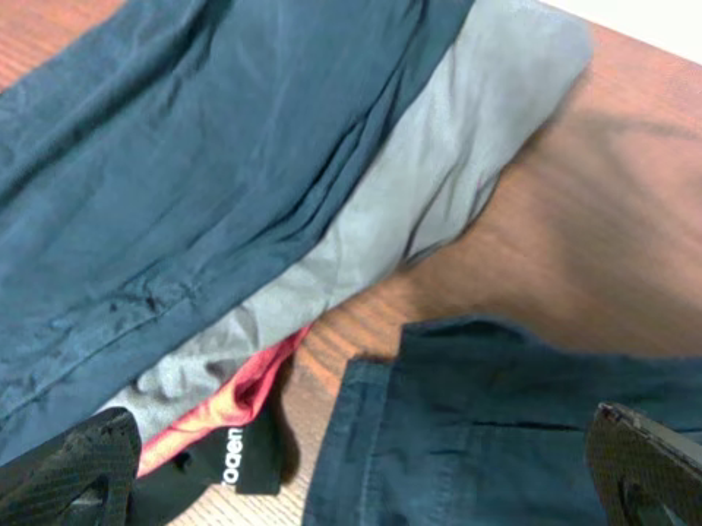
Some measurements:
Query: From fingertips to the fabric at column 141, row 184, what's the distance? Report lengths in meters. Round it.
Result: 0.25
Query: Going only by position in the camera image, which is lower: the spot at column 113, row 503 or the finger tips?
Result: the spot at column 113, row 503
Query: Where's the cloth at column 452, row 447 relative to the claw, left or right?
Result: right
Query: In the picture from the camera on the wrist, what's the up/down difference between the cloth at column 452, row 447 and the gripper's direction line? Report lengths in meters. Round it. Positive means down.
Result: 0.12
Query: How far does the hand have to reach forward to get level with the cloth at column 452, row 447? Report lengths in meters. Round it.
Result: 0.11
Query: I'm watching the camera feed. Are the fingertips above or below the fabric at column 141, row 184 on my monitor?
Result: below
